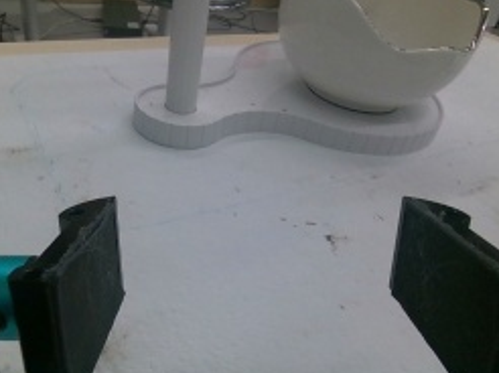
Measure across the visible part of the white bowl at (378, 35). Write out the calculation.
True span ≈ 12.3 cm
Edge pixels: (284, 45), (475, 45)
Apparent span = 475 - 284 = 191 px
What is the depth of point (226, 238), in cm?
21.7
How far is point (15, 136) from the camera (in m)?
0.254
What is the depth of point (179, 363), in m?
0.163
